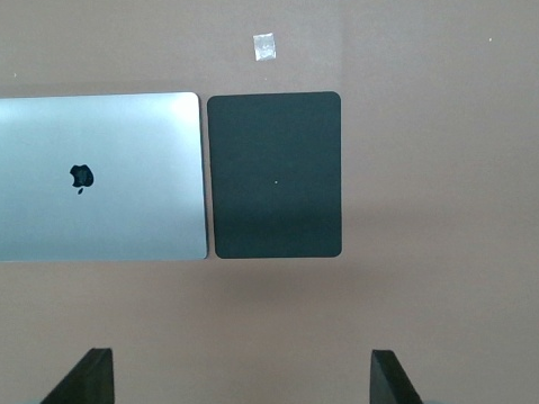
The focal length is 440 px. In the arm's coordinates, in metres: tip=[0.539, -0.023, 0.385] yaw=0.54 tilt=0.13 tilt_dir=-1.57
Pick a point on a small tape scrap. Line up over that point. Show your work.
Small tape scrap: pixel (263, 47)
Where the gripper would land: (281, 183)
Error right in the image ≈ -0.018 m
Error up in the image ≈ 0.164 m
Image right, in the arm's axes = (cos(yaw), sin(yaw)) = (cos(0.54), sin(0.54)) = (0.858, 0.514)
Image up, in the arm's axes = (-sin(yaw), cos(yaw)) = (-0.514, 0.858)
Move = error right × image right + error up × image up = -0.018 × (0.858, 0.514) + 0.164 × (-0.514, 0.858) = (-0.100, 0.131) m
Goal = tip + move = (0.539, -0.023) + (-0.100, 0.131) = (0.439, 0.108) m
Length of the move = √((-0.100)² + 0.131²) = 0.165 m
Lined up to begin with (within 0.02 m)? 0.165 ≥ 0.02, so no
